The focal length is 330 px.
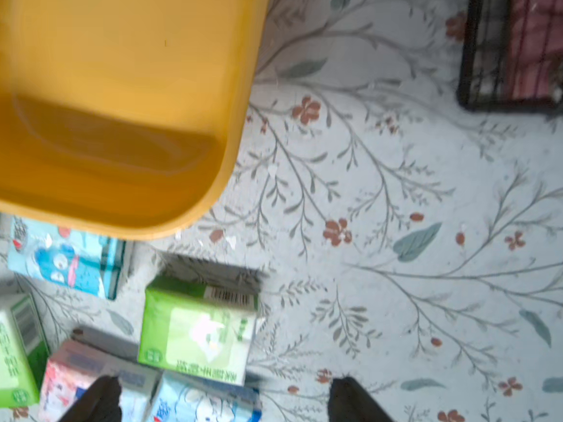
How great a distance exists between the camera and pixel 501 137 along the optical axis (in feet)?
0.723

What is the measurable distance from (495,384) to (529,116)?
0.176 metres

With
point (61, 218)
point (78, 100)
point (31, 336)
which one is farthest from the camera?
point (31, 336)

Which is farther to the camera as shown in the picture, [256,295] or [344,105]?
[256,295]

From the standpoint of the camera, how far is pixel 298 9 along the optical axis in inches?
7.52

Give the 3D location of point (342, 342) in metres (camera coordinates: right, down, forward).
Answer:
(0.042, 0.089, 0.249)

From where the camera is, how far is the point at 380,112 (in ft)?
0.689

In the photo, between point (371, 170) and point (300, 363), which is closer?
point (371, 170)

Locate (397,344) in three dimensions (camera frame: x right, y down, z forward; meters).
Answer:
(0.080, 0.089, 0.252)

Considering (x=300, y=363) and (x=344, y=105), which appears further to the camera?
(x=300, y=363)

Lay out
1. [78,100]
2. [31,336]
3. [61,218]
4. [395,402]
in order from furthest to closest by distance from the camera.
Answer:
[395,402] → [31,336] → [78,100] → [61,218]

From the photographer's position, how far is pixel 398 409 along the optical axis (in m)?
0.266

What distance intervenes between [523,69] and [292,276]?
6.41 inches

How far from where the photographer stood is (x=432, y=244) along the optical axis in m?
0.234

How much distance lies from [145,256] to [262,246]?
0.272ft

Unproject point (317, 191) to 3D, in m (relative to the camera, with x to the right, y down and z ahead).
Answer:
(0.021, -0.012, 0.219)

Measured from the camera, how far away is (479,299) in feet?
0.813

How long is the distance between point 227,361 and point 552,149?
0.234m

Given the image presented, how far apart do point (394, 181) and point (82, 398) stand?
0.199 metres

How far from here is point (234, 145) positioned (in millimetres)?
143

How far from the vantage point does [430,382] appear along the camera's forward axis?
0.262 m

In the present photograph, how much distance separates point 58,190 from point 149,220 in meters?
0.057

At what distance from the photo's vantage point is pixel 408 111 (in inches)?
8.32
